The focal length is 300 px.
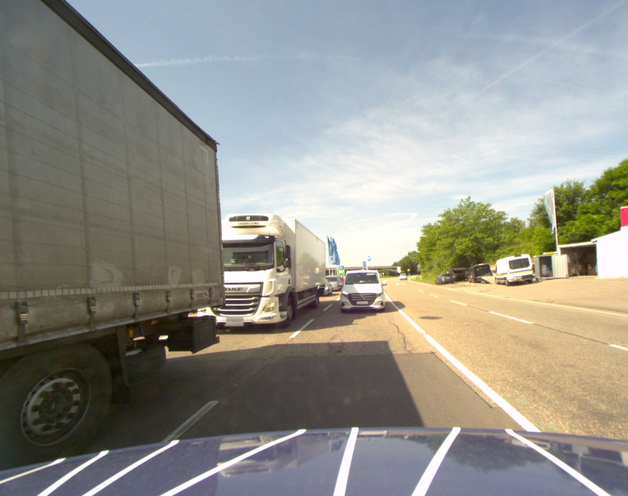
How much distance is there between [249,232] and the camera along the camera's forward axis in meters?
9.99

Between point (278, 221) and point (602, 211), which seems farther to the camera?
point (602, 211)

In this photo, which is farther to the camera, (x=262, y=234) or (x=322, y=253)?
(x=322, y=253)

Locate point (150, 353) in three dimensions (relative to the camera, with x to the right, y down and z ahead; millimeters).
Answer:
(-2285, 1511, 4493)

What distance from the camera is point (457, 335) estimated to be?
776 cm

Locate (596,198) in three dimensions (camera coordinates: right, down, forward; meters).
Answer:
(29.66, -5.29, 28.40)

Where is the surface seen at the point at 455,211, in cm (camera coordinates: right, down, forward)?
(2022, -523, 4111)

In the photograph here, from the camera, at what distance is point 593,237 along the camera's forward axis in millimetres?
27385

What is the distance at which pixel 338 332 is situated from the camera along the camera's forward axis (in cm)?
902

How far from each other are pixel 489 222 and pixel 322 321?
39999 millimetres

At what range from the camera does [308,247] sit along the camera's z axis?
1298 cm

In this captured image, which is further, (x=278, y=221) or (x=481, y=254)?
(x=481, y=254)

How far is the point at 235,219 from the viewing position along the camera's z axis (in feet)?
32.9

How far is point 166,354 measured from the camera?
17.8 ft

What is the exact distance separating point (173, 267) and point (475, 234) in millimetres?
44933

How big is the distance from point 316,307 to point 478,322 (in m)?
7.63

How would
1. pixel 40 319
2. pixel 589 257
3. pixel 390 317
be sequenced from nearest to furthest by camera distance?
pixel 40 319 < pixel 390 317 < pixel 589 257

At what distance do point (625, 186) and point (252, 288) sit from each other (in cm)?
3442

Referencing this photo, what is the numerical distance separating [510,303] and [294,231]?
45.0ft

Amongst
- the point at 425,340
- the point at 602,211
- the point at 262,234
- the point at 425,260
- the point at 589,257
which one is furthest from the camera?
the point at 425,260

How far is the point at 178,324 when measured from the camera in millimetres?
4288

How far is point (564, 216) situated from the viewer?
3031cm

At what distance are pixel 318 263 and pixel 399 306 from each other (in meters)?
5.16
